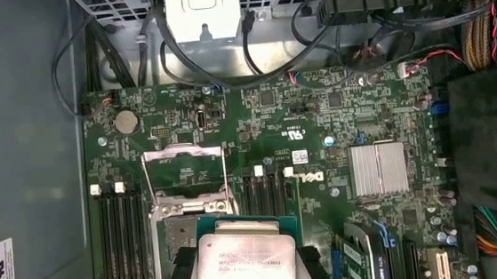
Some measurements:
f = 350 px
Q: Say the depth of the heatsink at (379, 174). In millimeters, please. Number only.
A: 292
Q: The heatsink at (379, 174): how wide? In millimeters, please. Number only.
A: 46
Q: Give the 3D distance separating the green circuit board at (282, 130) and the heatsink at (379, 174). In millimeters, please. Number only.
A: 88
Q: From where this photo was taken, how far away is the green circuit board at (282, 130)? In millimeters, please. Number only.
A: 305
